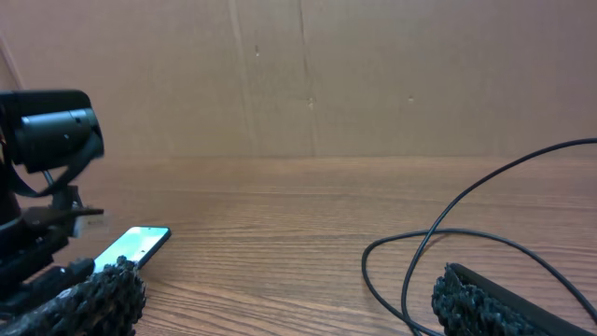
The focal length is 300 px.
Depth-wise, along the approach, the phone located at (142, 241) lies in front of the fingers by 277 mm.
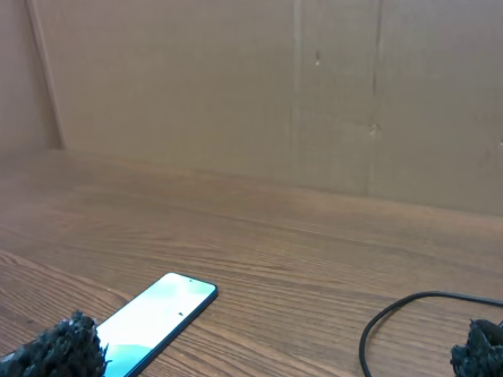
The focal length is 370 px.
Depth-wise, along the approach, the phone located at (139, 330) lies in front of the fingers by 195 mm.
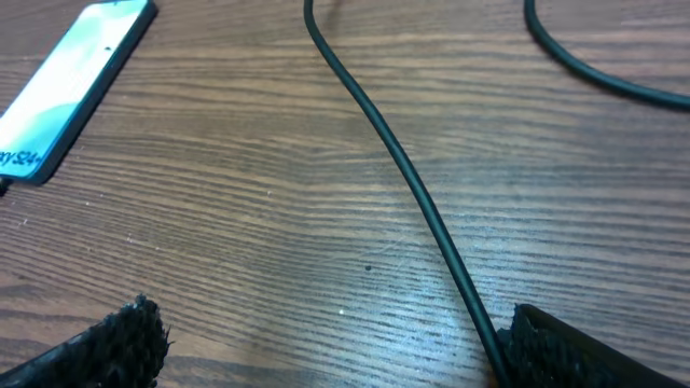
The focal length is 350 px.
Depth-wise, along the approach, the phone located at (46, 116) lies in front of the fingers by 152 mm.
